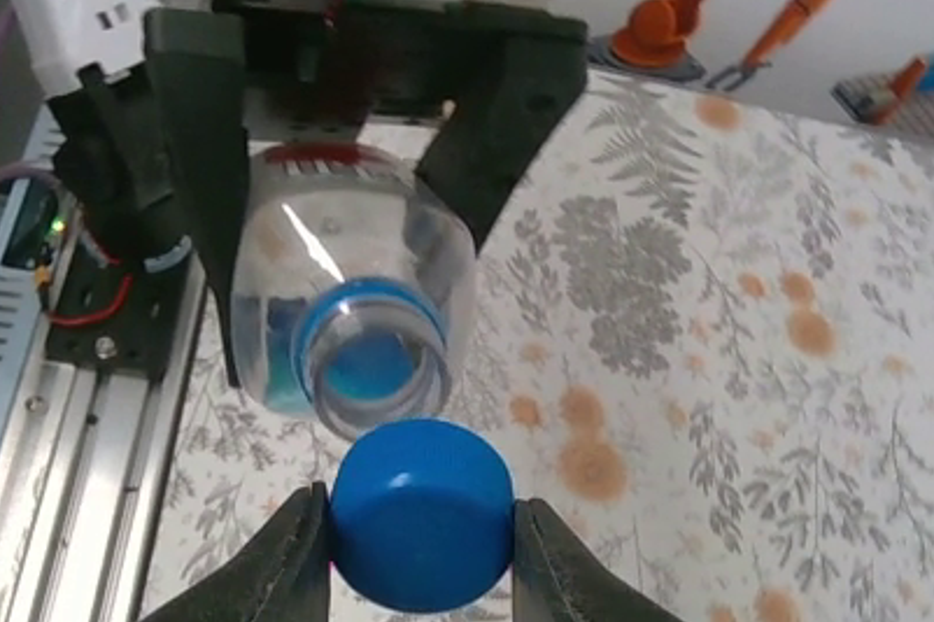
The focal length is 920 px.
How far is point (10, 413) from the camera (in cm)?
51.8
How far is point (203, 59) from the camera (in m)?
0.197
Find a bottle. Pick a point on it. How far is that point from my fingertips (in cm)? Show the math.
Where the fingertips would meet: pixel (424, 517), depth ≈ 14.9 cm
Bottle: pixel (355, 269), depth ≈ 20.2 cm
Forward = object depth − fingertip depth = 20.2 − 14.9 = 5.3 cm
Right of the fingertips ≈ -1.6 cm
Down from the fingertips ≈ -4.8 cm
Distance = √(forward² + right² + down²) = √(5.3² + (-1.6)² + (-4.8)²) = 7.3 cm
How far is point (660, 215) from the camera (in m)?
0.699
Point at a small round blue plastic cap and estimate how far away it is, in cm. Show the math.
Pixel: (422, 490)
Edge pixels: (422, 420), (422, 611)
Apparent span = 611 − 420 = 191 px
Actual span ≈ 3.0 cm
Depth = focal length × actual span / apparent span = 920 × 3.0 / 191 = 14.5 cm
